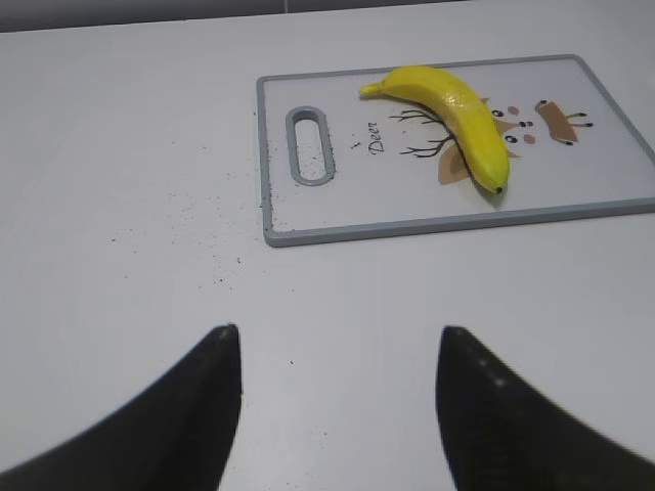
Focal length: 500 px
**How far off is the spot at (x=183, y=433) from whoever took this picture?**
8 cm

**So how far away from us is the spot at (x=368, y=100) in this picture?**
51 cm

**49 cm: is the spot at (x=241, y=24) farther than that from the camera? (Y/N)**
Y

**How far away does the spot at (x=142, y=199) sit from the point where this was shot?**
44 cm

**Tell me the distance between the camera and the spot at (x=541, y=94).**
51 cm

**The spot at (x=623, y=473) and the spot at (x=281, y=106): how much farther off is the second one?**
45 cm

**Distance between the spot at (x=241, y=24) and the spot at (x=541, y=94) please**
36 cm

